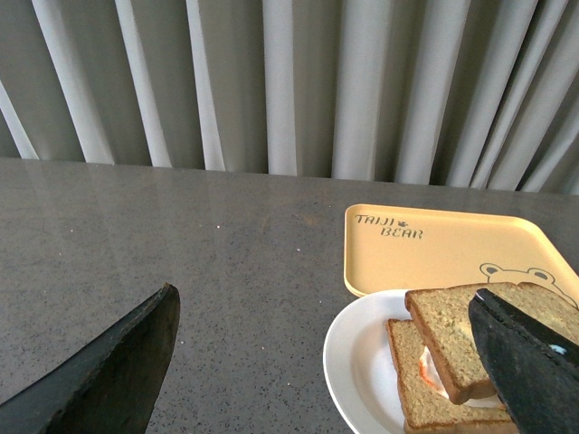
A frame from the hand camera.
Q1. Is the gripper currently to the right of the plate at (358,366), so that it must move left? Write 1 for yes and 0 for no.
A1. 0

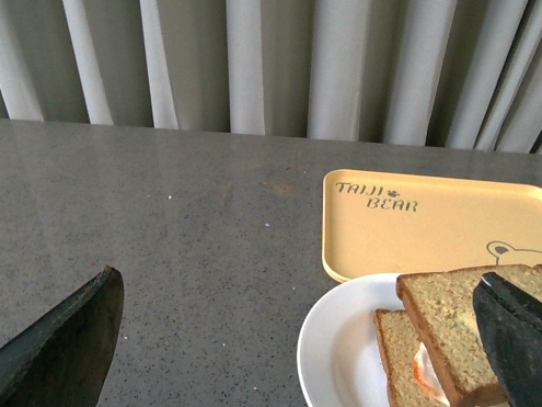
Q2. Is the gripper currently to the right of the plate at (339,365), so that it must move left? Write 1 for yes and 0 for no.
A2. 0

